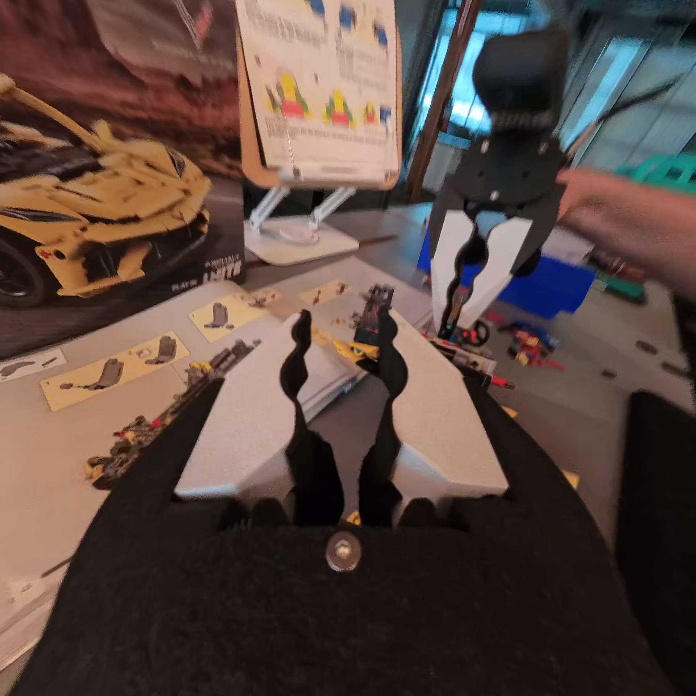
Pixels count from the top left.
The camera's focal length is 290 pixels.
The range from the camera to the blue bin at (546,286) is 50.0 cm.
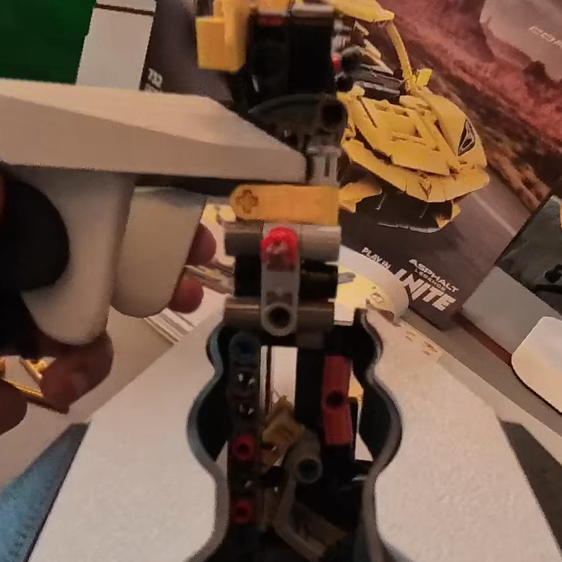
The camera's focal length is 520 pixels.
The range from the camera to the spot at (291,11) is 11.1 cm.
